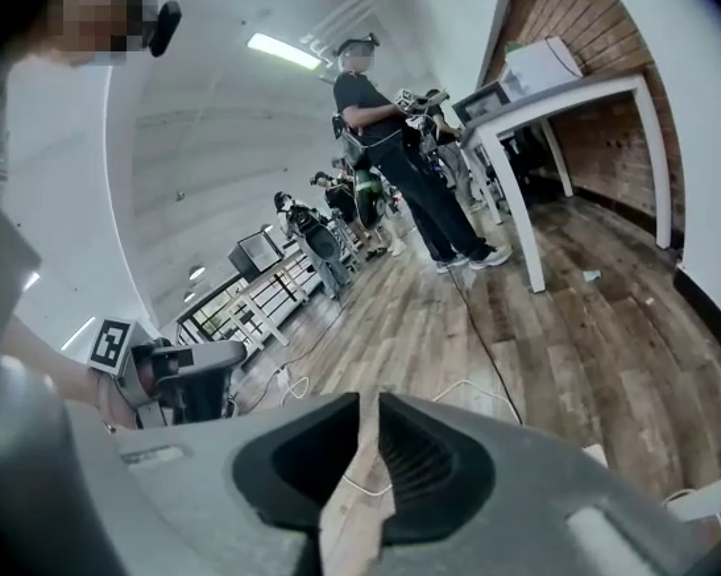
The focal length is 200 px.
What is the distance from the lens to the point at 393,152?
1013mm

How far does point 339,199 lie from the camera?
2.828 m

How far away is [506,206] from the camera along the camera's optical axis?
1677 millimetres

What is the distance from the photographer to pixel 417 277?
1656mm

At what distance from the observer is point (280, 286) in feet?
10.965

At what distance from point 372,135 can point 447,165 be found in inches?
64.45

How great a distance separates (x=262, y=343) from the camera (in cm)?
272.3

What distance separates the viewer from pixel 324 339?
1.679 m

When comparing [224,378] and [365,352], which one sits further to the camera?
[365,352]

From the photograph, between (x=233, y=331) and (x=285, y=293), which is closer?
(x=233, y=331)

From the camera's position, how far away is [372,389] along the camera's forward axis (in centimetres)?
88.4

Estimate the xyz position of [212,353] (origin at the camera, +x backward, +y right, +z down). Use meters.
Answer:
(-0.181, -0.159, 0.070)

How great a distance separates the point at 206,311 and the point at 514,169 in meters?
3.967

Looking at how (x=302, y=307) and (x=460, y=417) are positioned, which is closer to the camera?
(x=460, y=417)

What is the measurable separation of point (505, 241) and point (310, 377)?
67.92 inches

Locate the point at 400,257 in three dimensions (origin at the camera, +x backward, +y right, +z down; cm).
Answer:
(-244.3, 49.6, -38.3)

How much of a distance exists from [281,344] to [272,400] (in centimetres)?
98.5

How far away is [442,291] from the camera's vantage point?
4.062 ft

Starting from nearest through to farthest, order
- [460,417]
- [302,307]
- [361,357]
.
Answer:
[460,417] < [361,357] < [302,307]

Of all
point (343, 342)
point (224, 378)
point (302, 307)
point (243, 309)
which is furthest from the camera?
point (302, 307)

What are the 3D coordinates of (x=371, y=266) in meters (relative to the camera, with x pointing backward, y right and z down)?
(-2.864, 0.152, -0.308)

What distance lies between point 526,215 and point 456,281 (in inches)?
26.93

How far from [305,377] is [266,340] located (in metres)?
1.722
